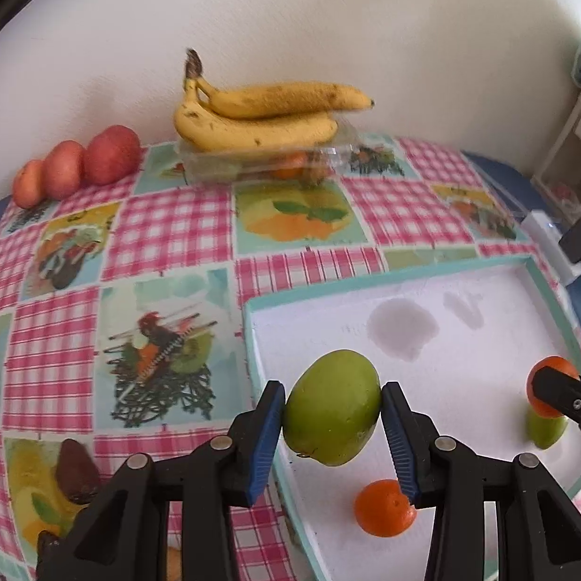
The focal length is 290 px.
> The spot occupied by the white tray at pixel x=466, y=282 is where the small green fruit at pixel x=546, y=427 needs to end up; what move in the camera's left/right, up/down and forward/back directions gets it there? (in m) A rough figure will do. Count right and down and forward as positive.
[-0.04, -0.12, +0.09]
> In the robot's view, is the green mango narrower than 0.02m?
no
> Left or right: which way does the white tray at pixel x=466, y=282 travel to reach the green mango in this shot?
left
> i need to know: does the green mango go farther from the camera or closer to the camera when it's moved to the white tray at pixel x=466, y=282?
farther
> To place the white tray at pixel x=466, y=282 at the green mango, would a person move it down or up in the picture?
down
